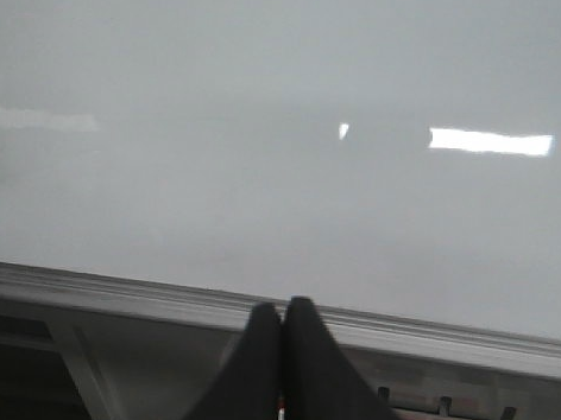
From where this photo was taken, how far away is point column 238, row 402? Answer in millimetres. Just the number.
79
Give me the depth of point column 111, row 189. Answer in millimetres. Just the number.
307
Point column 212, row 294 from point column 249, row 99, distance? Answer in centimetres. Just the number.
10.3
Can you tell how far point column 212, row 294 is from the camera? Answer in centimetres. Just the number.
30.6
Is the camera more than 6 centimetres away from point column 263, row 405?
yes
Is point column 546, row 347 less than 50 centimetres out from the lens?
yes
